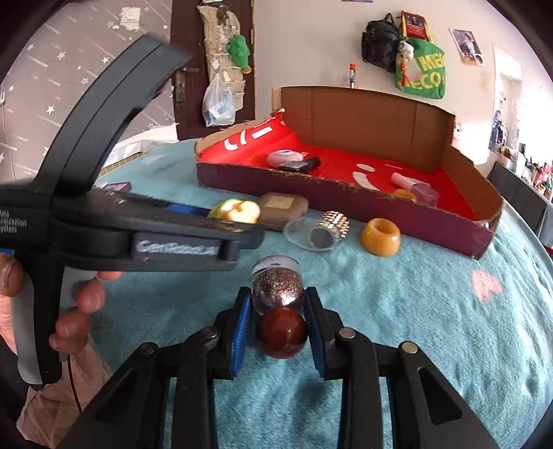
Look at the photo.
In this picture, how far from the camera is the point at (x=398, y=80) in mm? Reply in plain English. Answer: Around 805mm.
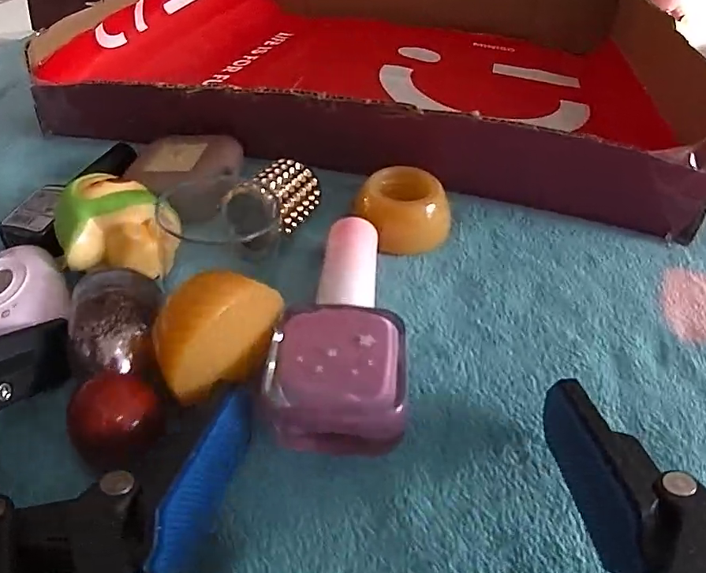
In this picture, how far from the camera is the point at (x=487, y=363) in mm? Reply in plain English. Answer: Around 137mm.
